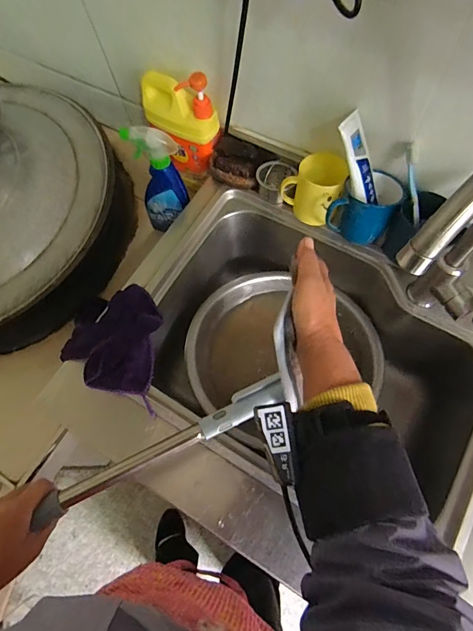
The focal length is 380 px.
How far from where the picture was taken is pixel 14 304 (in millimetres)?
645

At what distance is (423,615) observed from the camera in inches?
8.64

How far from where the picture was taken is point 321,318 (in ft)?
1.190

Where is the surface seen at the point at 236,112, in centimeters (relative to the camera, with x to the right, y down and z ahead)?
(0.1, -35.9, 66.6)

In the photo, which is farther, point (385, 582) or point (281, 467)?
point (281, 467)

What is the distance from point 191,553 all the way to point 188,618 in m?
0.829

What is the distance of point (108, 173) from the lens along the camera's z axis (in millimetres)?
721

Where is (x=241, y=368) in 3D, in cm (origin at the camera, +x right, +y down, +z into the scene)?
(0.9, 10.8, 76.4)

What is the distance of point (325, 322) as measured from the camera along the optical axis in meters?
0.363

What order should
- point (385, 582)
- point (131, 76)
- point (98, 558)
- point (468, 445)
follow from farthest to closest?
1. point (98, 558)
2. point (131, 76)
3. point (468, 445)
4. point (385, 582)

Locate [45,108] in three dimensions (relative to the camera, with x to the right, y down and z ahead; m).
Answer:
(-0.403, -0.435, 0.792)

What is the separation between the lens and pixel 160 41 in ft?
2.123

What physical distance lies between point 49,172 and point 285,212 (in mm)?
453

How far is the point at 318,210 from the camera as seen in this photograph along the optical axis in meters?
0.626

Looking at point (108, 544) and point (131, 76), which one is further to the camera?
point (108, 544)

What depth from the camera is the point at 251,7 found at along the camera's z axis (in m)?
0.499

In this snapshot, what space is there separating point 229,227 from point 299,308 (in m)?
0.387

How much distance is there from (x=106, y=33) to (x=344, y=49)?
459 millimetres

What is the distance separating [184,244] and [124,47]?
1.269 ft

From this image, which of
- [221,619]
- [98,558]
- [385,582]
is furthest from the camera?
[98,558]

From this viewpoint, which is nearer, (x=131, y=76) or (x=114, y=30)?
(x=114, y=30)

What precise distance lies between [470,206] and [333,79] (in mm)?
364

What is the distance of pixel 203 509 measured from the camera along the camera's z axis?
52.7 centimetres
